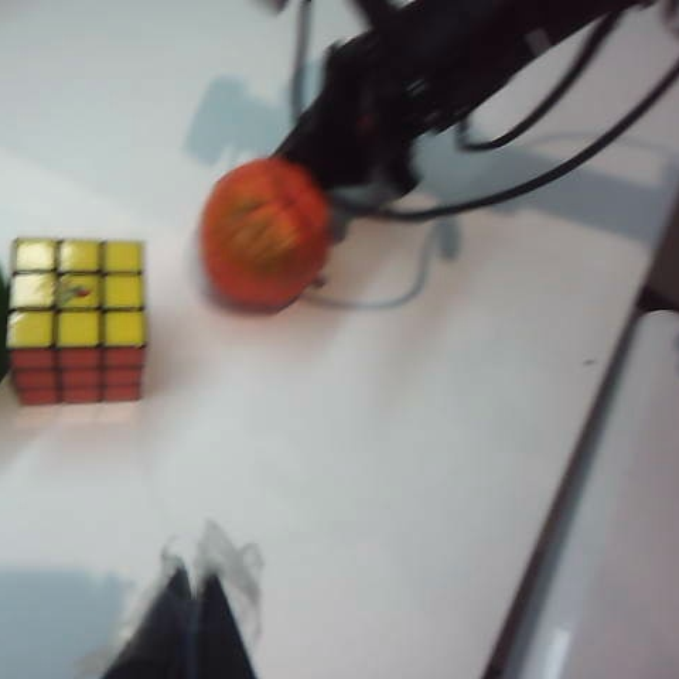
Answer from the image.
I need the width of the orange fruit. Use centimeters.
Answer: 6.7 centimetres.
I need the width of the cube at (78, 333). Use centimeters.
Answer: 5.5 centimetres.
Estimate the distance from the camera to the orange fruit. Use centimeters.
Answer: 31.7 centimetres.
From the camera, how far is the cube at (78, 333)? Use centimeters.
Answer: 27.0 centimetres.
